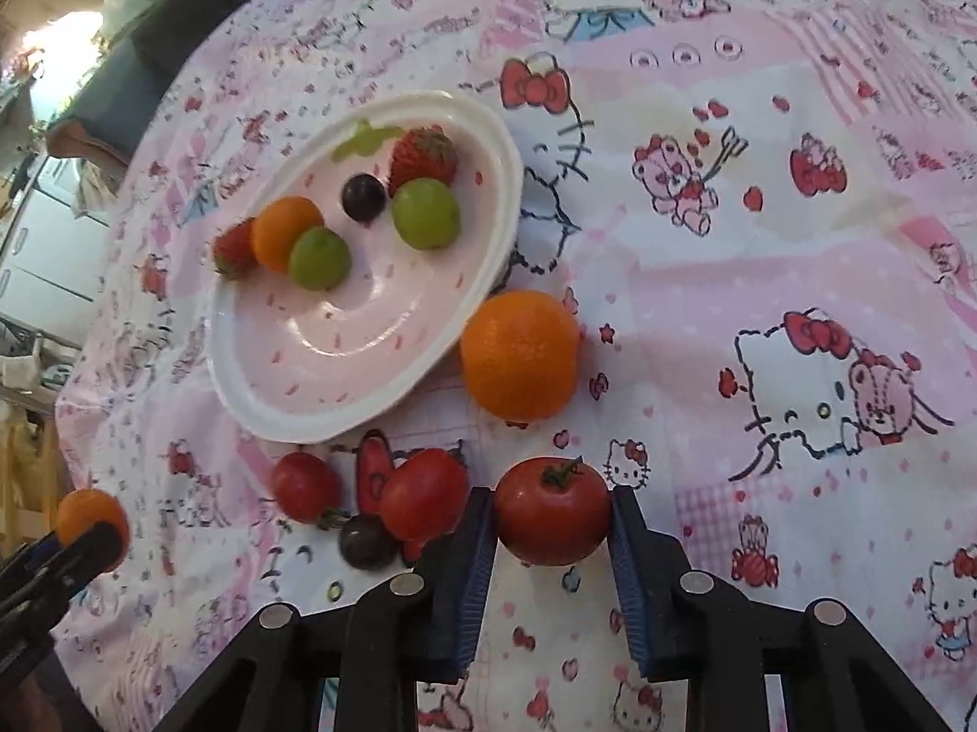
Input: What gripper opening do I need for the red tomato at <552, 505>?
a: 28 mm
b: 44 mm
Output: a
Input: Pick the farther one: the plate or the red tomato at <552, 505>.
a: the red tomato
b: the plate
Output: b
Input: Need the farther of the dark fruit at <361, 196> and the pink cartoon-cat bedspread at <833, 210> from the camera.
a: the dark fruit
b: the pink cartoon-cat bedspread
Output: a
